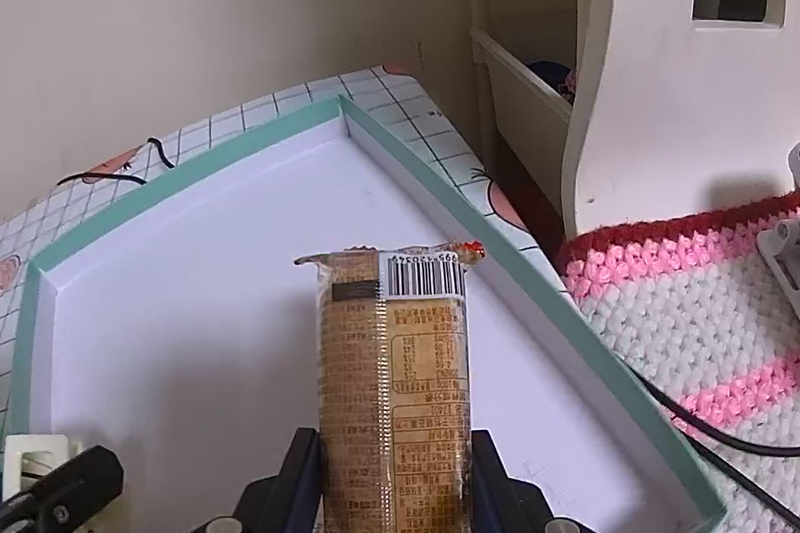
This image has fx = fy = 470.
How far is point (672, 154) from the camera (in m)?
0.182
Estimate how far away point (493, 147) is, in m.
0.469
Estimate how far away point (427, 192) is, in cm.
20.9
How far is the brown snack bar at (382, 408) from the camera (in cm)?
10.7
